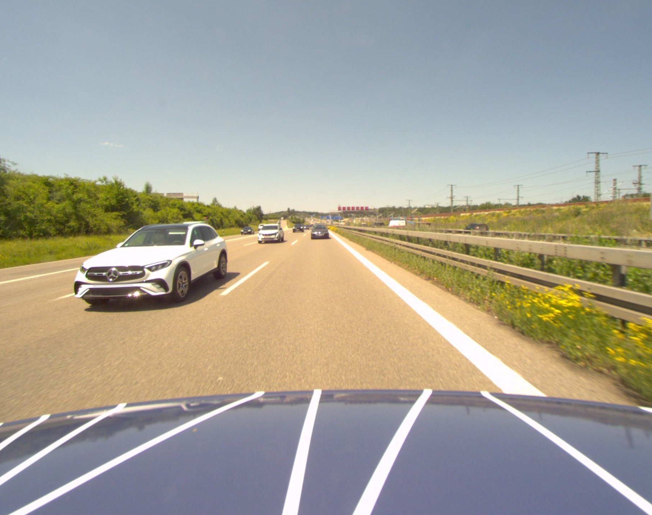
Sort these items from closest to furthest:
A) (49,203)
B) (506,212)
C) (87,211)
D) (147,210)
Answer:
(49,203)
(87,211)
(147,210)
(506,212)

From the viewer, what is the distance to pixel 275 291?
823cm

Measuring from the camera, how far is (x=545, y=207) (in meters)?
48.0

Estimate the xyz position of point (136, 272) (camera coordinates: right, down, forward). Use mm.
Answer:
(-3513, 276, 6022)

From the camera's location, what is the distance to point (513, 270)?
6.46 m

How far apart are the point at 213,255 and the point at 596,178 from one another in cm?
6815

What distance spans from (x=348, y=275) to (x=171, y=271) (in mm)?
5538

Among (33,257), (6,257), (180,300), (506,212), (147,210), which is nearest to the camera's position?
(180,300)

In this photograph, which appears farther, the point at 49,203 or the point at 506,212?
the point at 506,212

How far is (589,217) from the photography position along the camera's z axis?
34.0m

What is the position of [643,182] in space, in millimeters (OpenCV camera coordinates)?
(74208, -17674, 76730)

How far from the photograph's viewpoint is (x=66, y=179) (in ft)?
107

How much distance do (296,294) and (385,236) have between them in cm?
1108

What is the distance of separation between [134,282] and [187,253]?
1.47 meters

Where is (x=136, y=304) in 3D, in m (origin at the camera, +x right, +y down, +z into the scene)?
(-4.15, 1.02, 7.15)

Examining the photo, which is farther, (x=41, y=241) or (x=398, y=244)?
(x=41, y=241)

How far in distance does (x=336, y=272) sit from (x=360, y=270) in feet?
2.88

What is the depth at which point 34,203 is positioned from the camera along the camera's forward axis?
81.7 ft

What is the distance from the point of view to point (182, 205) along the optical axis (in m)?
53.2

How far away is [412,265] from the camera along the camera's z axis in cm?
1041

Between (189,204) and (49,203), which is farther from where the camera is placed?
(189,204)

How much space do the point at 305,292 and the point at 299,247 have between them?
14524mm

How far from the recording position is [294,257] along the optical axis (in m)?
15.9
